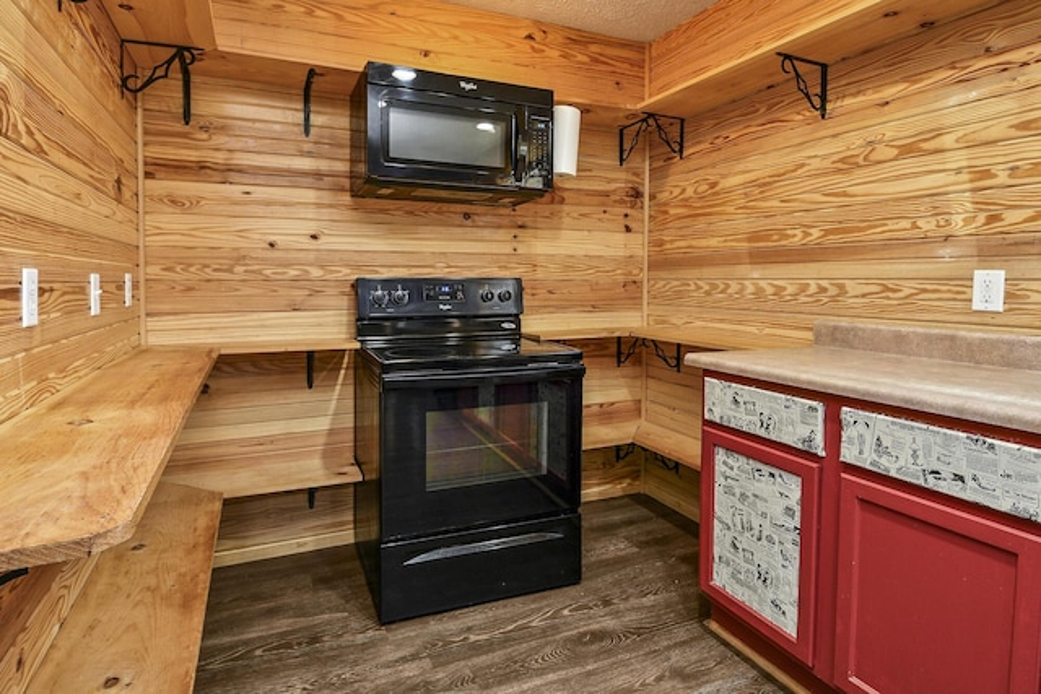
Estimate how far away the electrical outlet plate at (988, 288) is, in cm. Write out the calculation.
Edges: (988, 269), (988, 312)
Physical size ~ 11.7 cm
Apparent size = 312 - 269 = 43 px
Focal length ~ 660 px
Depth = focal length * physical size / apparent size = 660 * 11.7 / 43 = 179.6 cm
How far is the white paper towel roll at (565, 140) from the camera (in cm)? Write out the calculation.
Edges: (566, 104), (566, 176)
Physical size ~ 29.6 cm
Apparent size = 176 - 104 = 72 px
Depth = focal length * physical size / apparent size = 660 * 29.6 / 72 = 271.3 cm
